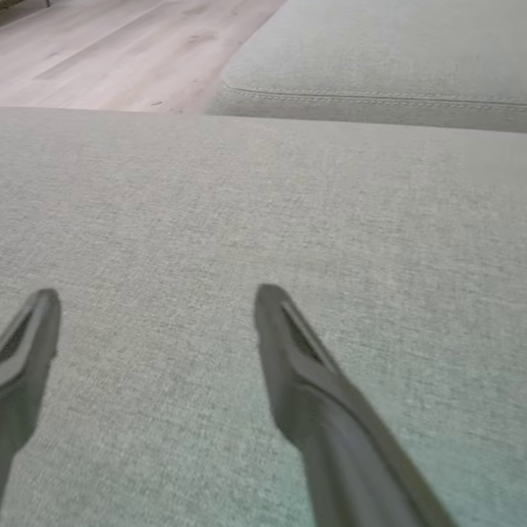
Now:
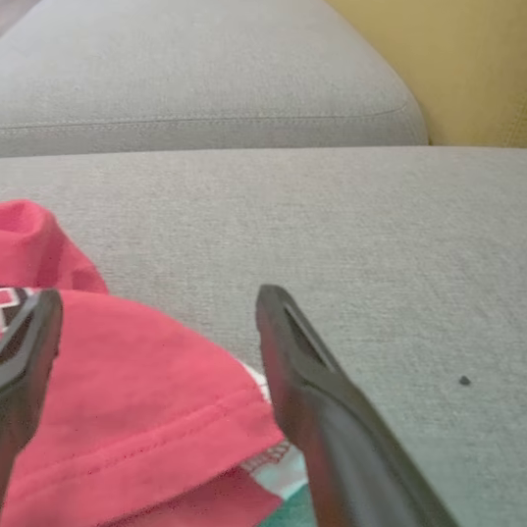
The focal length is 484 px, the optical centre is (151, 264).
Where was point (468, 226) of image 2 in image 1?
out of view
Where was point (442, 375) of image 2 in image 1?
out of view
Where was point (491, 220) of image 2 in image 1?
out of view
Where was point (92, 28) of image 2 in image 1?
out of view
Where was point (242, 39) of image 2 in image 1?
out of view
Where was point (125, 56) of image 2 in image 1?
[448, 28]
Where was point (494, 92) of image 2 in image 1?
out of view
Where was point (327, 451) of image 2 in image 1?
on the gripper
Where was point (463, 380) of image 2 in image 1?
out of view
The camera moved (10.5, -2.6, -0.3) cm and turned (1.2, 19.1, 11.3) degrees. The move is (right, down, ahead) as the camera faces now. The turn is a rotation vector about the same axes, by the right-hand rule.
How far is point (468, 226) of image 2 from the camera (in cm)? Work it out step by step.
Same point in image 1: out of view, so can't triangulate
Estimated depth ≈ 24.2 cm
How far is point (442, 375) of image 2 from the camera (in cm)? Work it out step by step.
Same point in image 1: out of view, so can't triangulate
Estimated depth ≈ 17.0 cm
